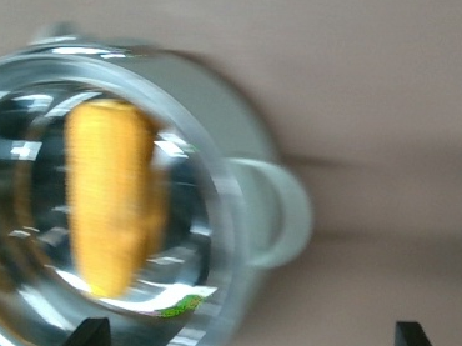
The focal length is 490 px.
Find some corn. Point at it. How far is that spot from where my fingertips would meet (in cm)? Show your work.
Where the fingertips would meet: at (257, 332), depth ~ 16.4 cm
Corn: at (115, 189), depth ~ 35.5 cm
Ahead = object depth - fingertip depth = 35.5 - 16.4 = 19.1 cm
Right of the fingertips ~ -11.7 cm
Down from the fingertips ~ -3.6 cm
Distance = sqrt(ahead**2 + right**2 + down**2) = sqrt(19.1**2 + (-11.7)**2 + (-3.6)**2) = 22.7 cm
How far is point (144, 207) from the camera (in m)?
0.37
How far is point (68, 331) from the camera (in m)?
0.37
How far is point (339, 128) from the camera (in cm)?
40.5
